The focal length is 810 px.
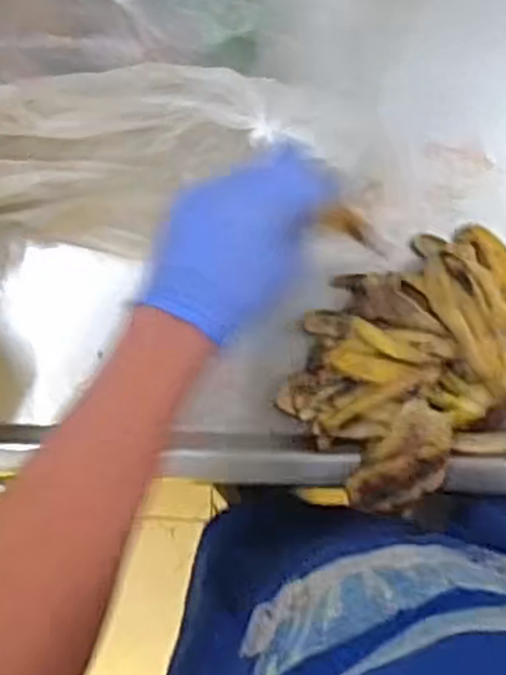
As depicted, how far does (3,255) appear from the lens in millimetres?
700

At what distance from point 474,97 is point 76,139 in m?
0.342

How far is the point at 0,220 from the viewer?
0.594 m

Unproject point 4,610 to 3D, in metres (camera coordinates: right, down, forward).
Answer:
(-0.111, 0.120, 0.369)

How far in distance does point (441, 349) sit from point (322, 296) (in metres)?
0.115

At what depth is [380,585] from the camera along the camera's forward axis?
1.344ft

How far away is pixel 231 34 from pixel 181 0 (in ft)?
0.153

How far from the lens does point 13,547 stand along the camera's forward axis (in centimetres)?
38.3

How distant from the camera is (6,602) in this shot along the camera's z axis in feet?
1.219

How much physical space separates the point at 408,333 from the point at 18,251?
13.43 inches

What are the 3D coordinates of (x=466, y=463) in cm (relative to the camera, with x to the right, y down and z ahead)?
(16.4, 9.5, 66.1)

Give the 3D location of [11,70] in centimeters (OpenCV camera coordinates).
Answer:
(-17.4, -19.3, 55.8)

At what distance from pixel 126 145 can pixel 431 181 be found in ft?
0.848

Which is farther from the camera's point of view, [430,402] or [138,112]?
[430,402]

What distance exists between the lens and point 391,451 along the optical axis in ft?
2.086

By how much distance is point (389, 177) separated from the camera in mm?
681

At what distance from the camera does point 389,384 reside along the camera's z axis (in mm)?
654

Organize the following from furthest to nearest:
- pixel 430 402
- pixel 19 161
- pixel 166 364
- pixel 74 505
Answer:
pixel 430 402, pixel 19 161, pixel 166 364, pixel 74 505

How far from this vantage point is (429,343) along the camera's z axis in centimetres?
64.6

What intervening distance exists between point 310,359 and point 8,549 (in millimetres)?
342

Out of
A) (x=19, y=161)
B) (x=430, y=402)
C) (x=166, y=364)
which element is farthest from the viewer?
(x=430, y=402)

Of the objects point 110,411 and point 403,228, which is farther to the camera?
point 403,228

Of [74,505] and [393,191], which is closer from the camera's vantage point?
[74,505]
